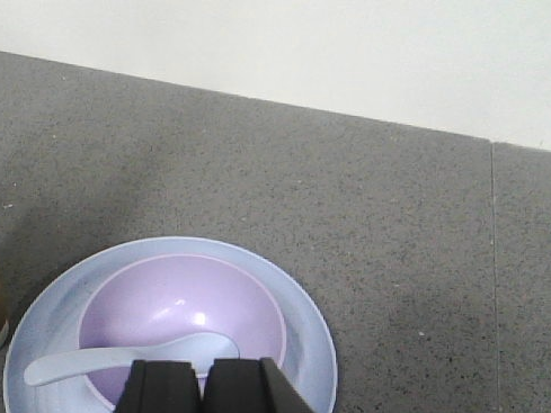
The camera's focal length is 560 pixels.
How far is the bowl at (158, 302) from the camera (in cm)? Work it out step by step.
Physical size ≈ 12.5 cm
Opposite edges: (92, 296), (280, 314)
Size in pixels = sqrt((280 - 92)^2 + (314 - 296)^2) = 189 px
Depth = focal length * physical size / size in pixels = 560 * 12.5 / 189 = 37.0 cm
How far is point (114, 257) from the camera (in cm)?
44.5
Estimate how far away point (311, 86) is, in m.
0.634
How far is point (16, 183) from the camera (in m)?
0.552
